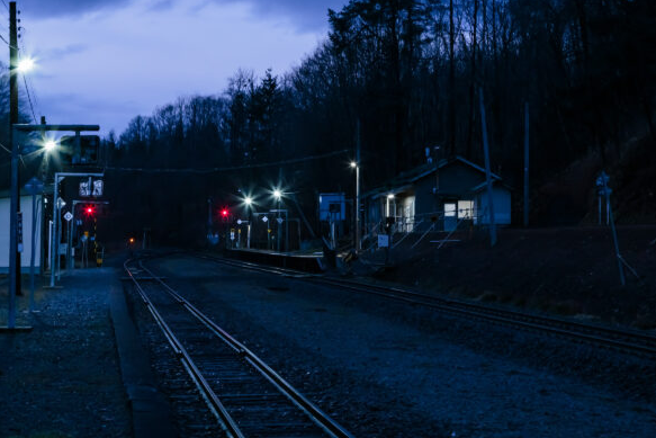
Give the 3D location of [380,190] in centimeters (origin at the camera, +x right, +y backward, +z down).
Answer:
(379, -5950, -201)

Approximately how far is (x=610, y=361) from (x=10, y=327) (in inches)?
464

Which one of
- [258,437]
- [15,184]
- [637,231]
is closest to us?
[258,437]

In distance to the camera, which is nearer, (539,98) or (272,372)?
(272,372)

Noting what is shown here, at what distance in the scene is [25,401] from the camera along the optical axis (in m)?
10.2

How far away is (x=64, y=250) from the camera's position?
48.5 meters

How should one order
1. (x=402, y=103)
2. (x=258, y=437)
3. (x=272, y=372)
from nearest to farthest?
(x=258, y=437) < (x=272, y=372) < (x=402, y=103)

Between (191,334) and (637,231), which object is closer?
(191,334)

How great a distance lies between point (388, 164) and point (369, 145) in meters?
2.39

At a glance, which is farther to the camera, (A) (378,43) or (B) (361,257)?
(A) (378,43)

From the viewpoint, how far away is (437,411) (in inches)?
396

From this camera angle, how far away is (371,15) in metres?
60.7

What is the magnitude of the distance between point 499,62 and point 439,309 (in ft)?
168

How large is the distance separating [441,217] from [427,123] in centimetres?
2729

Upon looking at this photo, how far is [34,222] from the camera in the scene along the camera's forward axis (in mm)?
23145

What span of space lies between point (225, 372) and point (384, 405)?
3.42 meters

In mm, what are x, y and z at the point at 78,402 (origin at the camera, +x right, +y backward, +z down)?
(-3048, -10222, 2238)

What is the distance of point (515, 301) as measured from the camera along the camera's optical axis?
25485 mm

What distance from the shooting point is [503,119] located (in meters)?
71.5

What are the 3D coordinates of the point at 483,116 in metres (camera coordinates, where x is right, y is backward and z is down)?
(6.42, -34.28, -4.23)

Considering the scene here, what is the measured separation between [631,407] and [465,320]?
9.33 meters

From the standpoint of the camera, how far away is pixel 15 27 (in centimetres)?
2803

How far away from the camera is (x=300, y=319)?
69.2 ft
